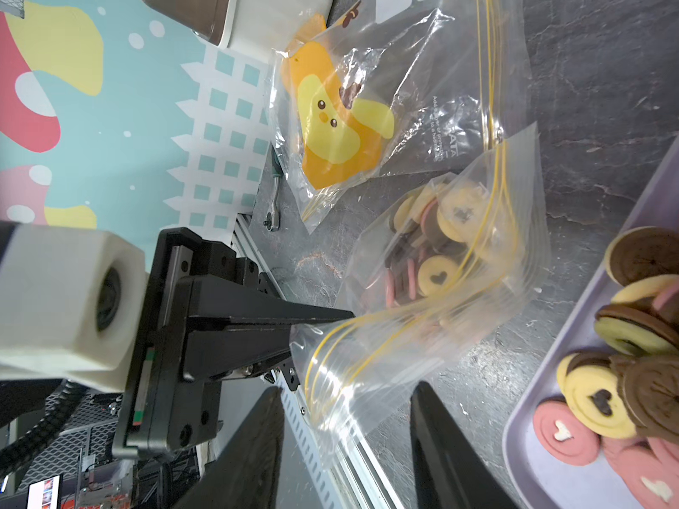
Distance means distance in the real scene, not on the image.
Q: What's the distance between point (379,148) and point (149,124)?
A: I get 45.0 cm.
Q: Distance between point (610,407) and point (654,308) please
A: I get 4.3 cm.
Q: Is point (654,308) farther from the camera than point (66,122)? (Y/N)
A: N
